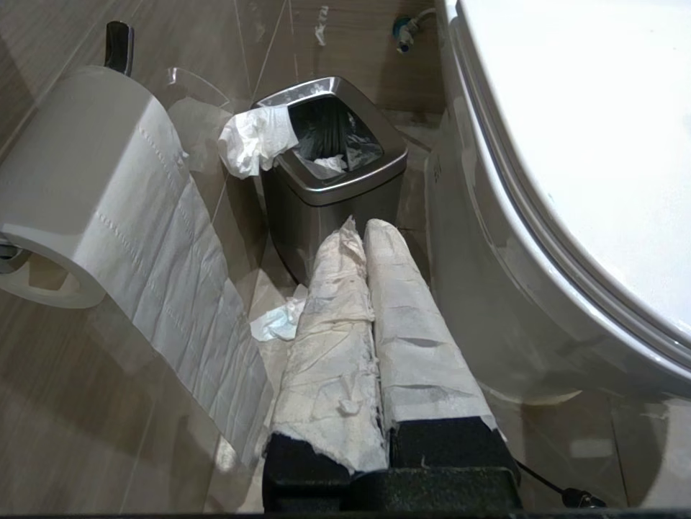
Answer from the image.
Operator: camera to the surface at column 601, row 77 distance pls
Use inches. Number only.
Robot: 19.1
Operator: Give the depth of the wall-mounted paper roll at column 79, row 188 relative to the camera. Use inches. Number only.
Robot: 7.8
Operator: I want to know how far the surface at column 530, row 64 is from the camera. Use inches. Number only.
Robot: 19.6
Operator: Camera-to-surface at column 197, row 85 range? Use inches. Number only.
Robot: 20.9
Operator: The surface at column 641, row 136 or the surface at column 32, row 318: which one is farther away from the camera?
Robot: surface at column 641, row 136
